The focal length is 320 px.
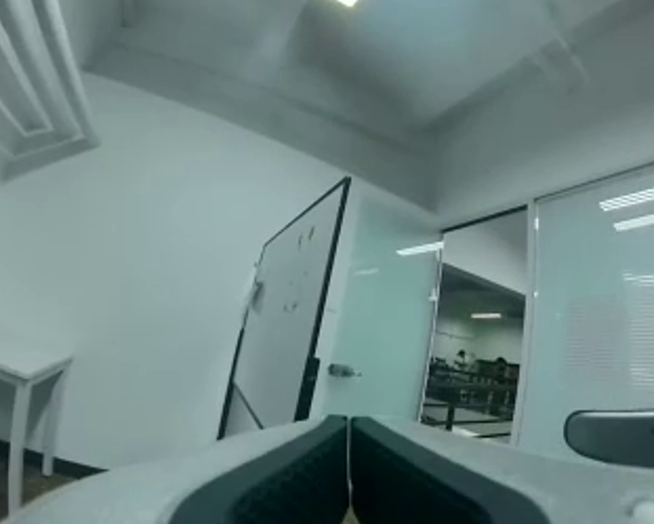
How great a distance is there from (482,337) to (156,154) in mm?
3541

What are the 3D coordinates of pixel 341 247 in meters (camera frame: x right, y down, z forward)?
(0.110, -0.112, 2.391)

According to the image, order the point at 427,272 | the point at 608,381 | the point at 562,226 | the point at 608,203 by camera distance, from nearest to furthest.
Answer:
the point at 608,381 → the point at 608,203 → the point at 562,226 → the point at 427,272

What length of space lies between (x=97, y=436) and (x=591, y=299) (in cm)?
304.0

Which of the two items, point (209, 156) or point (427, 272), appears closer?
point (209, 156)

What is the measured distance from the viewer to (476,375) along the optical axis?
10.044ft

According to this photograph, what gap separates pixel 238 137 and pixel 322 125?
0.799 meters

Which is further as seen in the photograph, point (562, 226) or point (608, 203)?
point (562, 226)

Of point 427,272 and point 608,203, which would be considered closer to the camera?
point 608,203

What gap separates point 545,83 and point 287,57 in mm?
2232

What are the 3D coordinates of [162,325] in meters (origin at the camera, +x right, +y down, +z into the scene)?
(-1.013, 0.386, 1.836)

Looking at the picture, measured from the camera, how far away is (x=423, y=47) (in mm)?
2215

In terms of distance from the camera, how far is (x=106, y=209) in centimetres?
178.7

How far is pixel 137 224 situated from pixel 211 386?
1122 millimetres

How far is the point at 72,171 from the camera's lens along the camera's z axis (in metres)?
1.718

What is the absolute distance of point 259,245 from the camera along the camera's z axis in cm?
215.7

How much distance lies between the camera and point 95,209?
5.768 ft

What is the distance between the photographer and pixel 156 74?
2102mm

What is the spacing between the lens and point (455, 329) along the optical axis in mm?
3076

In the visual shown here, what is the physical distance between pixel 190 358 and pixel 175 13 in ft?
8.926

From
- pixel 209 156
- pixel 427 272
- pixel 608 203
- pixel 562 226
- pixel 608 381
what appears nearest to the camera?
pixel 608 381

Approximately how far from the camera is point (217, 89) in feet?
7.544

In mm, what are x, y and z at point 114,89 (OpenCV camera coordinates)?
(-1515, -1218, 1881)
